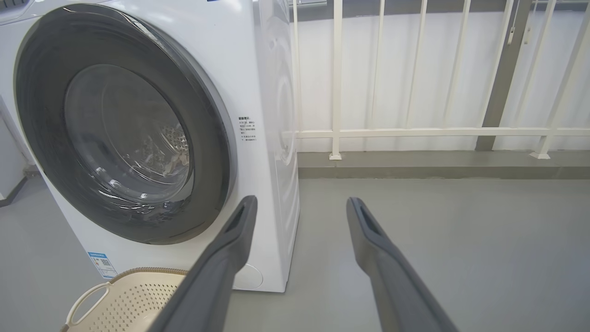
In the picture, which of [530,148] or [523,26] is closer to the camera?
[523,26]

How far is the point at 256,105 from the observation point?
0.398m

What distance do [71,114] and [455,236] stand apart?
1.097m

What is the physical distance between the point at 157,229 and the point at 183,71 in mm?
336

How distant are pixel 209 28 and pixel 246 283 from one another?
1.844 feet

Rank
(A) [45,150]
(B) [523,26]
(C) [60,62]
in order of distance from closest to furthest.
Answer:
(C) [60,62] → (A) [45,150] → (B) [523,26]

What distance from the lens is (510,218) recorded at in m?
0.786

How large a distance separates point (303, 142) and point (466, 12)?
0.922m

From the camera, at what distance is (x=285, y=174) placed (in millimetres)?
581

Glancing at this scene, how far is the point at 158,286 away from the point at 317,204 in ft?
2.017

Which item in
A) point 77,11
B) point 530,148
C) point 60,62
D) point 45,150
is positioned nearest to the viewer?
point 77,11

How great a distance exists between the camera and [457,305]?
0.520m

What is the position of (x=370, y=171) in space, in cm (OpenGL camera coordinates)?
(37.3, -3.1, -110.6)

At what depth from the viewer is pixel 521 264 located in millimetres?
603

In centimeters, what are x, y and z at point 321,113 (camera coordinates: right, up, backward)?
(13.8, 26.4, -114.9)

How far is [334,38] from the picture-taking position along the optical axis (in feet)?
3.188

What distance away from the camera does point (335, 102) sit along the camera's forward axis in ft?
3.525

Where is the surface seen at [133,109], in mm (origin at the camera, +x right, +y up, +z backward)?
(-331, 114, -454)

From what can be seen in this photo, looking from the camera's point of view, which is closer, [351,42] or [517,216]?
[517,216]

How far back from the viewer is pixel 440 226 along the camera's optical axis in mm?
785

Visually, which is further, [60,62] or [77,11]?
[60,62]

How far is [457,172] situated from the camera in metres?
1.064

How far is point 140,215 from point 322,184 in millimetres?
794
